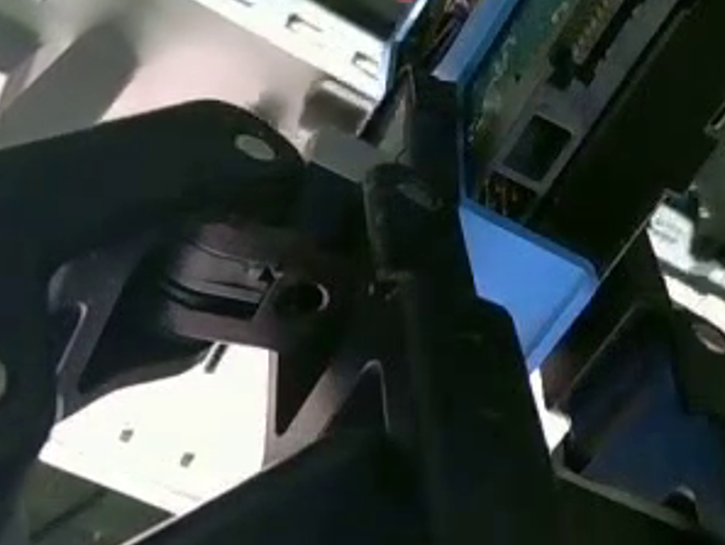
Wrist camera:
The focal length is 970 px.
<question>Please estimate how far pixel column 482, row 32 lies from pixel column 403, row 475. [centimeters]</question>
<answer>Around 9.2 centimeters, point to point.</answer>
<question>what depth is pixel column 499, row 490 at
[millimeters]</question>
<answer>Roughly 75 millimeters.</answer>
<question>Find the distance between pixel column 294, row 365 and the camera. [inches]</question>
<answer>Depth: 4.4 inches.</answer>
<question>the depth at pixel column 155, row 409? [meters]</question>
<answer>It's 0.603 meters away.</answer>
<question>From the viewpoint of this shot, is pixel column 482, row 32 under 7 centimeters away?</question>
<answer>No</answer>
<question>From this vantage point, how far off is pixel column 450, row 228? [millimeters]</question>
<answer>I'd estimate 109 millimeters.</answer>
